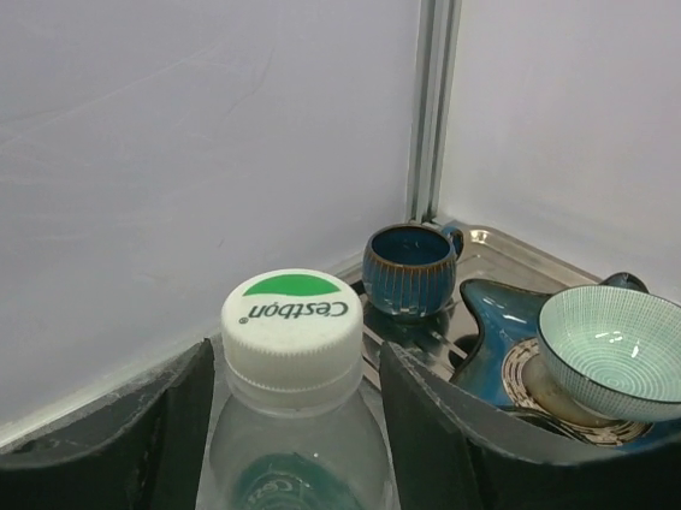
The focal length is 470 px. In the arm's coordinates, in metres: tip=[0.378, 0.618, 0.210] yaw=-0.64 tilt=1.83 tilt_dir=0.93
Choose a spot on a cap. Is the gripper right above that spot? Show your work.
Cap: at (290, 321)
Where the gripper would land: (297, 355)
Gap right in the picture ≈ -0.001 m
Gap up in the picture ≈ -0.005 m (measured parallel to the ground, though from here the point appears above the landing spot)
Picture right, in the arm's axes = (cos(yaw), sin(yaw)) = (cos(-0.64), sin(-0.64)) = (0.802, -0.597)
Picture up, in the arm's axes = (-sin(yaw), cos(yaw)) = (0.597, 0.802)
Move = gap right * picture right + gap up * picture up = -0.001 * (0.802, -0.597) + (-0.005) * (0.597, 0.802) = (-0.004, -0.003) m
New position = tip + move = (0.378, 0.618) + (-0.004, -0.003) = (0.374, 0.615) m
Length of the move = sqrt((-0.004)^2 + (-0.003)^2) = 0.005 m
Lined up (within 0.02 m)? 0.005 < 0.02, so yes
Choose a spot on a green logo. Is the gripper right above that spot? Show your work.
Green logo: at (296, 283)
Where the gripper would land: (297, 355)
Gap right in the picture ≈ 0.000 m
Gap up in the picture ≈ 0.015 m
Picture right, in the arm's axes = (cos(yaw), sin(yaw)) = (cos(-0.64), sin(-0.64)) = (0.802, -0.597)
Picture up, in the arm's axes = (-sin(yaw), cos(yaw)) = (0.597, 0.802)
Move = gap right * picture right + gap up * picture up = 0.000 * (0.802, -0.597) + 0.015 * (0.597, 0.802) = (0.009, 0.012) m
New position = tip + move = (0.378, 0.618) + (0.009, 0.012) = (0.387, 0.630) m
Length of the move = sqrt(0.009^2 + 0.012^2) = 0.015 m
Lined up (within 0.02 m)? 0.015 < 0.02, so yes
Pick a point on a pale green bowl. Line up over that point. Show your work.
Pale green bowl: at (614, 345)
Where the gripper would land: (297, 355)
Gap right in the picture ≈ 0.217 m
Gap up in the picture ≈ 0.138 m
Picture right, in the arm's axes = (cos(yaw), sin(yaw)) = (cos(-0.64), sin(-0.64)) = (0.802, -0.597)
Picture up, in the arm's axes = (-sin(yaw), cos(yaw)) = (0.597, 0.802)
Move = gap right * picture right + gap up * picture up = 0.217 * (0.802, -0.597) + 0.138 * (0.597, 0.802) = (0.256, -0.019) m
New position = tip + move = (0.378, 0.618) + (0.256, -0.019) = (0.634, 0.599) m
Length of the move = sqrt(0.256^2 + (-0.019)^2) = 0.257 m
Lined up before the move (within 0.02 m)? 0.257 >= 0.02, so no
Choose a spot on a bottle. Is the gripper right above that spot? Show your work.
Bottle: at (298, 454)
Where the gripper would land: (297, 355)
Gap right in the picture ≈ 0.000 m
Gap up in the picture ≈ -0.023 m
Picture right, in the arm's axes = (cos(yaw), sin(yaw)) = (cos(-0.64), sin(-0.64)) = (0.802, -0.597)
Picture up, in the arm's axes = (-sin(yaw), cos(yaw)) = (0.597, 0.802)
Move = gap right * picture right + gap up * picture up = 0.000 * (0.802, -0.597) + (-0.023) * (0.597, 0.802) = (-0.014, -0.018) m
New position = tip + move = (0.378, 0.618) + (-0.014, -0.018) = (0.364, 0.600) m
Length of the move = sqrt((-0.014)^2 + (-0.018)^2) = 0.023 m
Lined up (within 0.02 m)? 0.023 >= 0.02, so no
